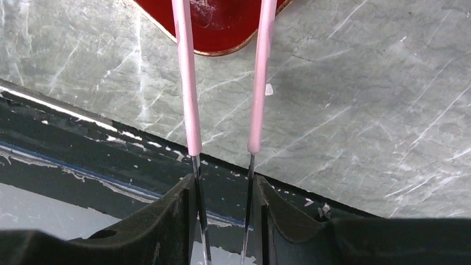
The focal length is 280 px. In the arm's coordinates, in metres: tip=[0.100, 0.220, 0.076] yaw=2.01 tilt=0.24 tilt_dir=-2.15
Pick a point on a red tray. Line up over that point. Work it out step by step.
Red tray: pixel (224, 8)
Where the gripper would land: (240, 111)
Offset right in the picture ≈ -0.009 m
Offset up in the picture ≈ 0.070 m
Picture right, in the arm's axes = (cos(yaw), sin(yaw)) = (cos(2.01), sin(2.01)) = (-0.425, 0.905)
Picture up, in the arm's axes = (-sin(yaw), cos(yaw)) = (-0.905, -0.425)
Move = offset right * picture right + offset up * picture up = -0.009 * (-0.425, 0.905) + 0.070 * (-0.905, -0.425) = (-0.060, -0.038) m
Target = tip + move = (0.100, 0.220) + (-0.060, -0.038) = (0.040, 0.182) m
Distance to move = sqrt((-0.060)^2 + (-0.038)^2) = 0.071 m
Lined up already (within 0.02 m)? 0.071 >= 0.02, so no
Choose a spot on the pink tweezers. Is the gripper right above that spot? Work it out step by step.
Pink tweezers: pixel (184, 57)
Where the gripper would land: (240, 111)
Offset right in the picture ≈ -0.017 m
Offset up in the picture ≈ 0.062 m
Picture right, in the arm's axes = (cos(yaw), sin(yaw)) = (cos(2.01), sin(2.01)) = (-0.425, 0.905)
Picture up, in the arm's axes = (-sin(yaw), cos(yaw)) = (-0.905, -0.425)
Move = offset right * picture right + offset up * picture up = -0.017 * (-0.425, 0.905) + 0.062 * (-0.905, -0.425) = (-0.049, -0.042) m
Target = tip + move = (0.100, 0.220) + (-0.049, -0.042) = (0.051, 0.178) m
Distance to move = sqrt((-0.049)^2 + (-0.042)^2) = 0.065 m
Lined up (within 0.02 m)? 0.065 >= 0.02, so no
